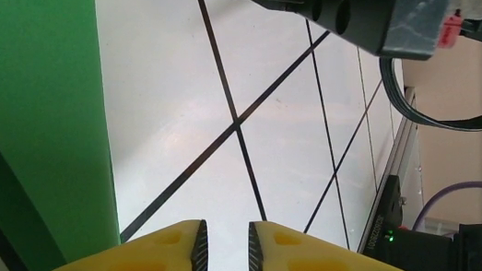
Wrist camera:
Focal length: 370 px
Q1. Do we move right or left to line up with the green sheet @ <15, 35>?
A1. Left

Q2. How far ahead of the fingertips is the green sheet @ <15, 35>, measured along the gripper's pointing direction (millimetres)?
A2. 17 mm

